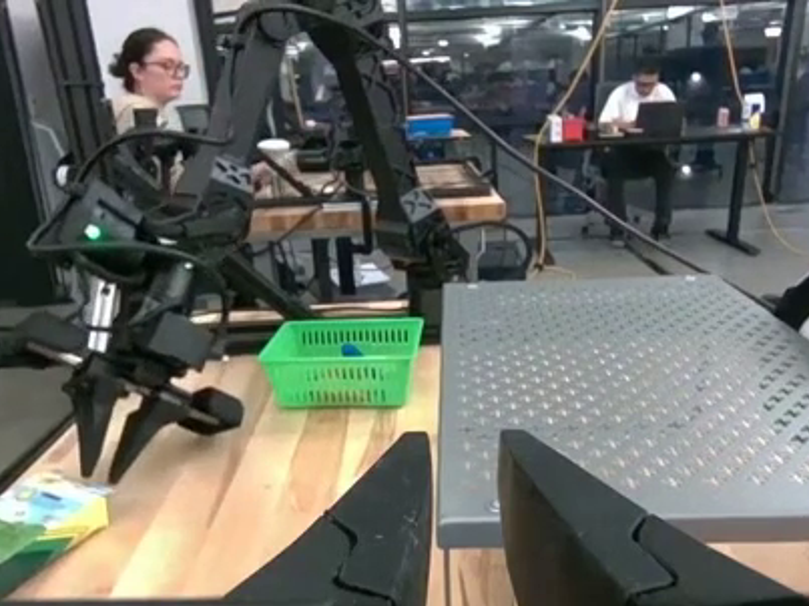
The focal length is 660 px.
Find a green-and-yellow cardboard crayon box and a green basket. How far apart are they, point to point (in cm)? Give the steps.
Green-and-yellow cardboard crayon box: at (5, 540), depth ≈ 42.0 cm
Green basket: at (322, 378), depth ≈ 62.1 cm
Difference across the image ≈ 20.4 cm
Depth difference = 62.1 − 42.0 = 20.1 cm
Distance = √(difference across the image² + depth difference²) = √(20.4² + 20.1²) = 28.6 cm
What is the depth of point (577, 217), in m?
4.255
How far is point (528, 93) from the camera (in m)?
3.752
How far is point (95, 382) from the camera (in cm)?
49.6
